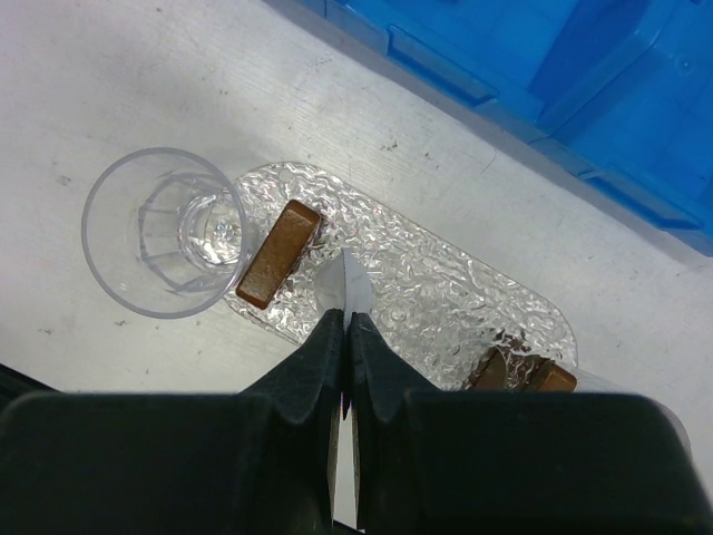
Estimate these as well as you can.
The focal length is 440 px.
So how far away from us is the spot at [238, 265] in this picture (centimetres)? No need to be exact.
I'd estimate 29cm.

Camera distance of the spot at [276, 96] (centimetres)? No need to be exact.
That's 30cm.

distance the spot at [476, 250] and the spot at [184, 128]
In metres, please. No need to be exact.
Straight line: 0.22m.

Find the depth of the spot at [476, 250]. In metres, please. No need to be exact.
0.32m from the camera.

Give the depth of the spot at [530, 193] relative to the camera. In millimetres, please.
Around 314mm.

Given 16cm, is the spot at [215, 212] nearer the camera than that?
no

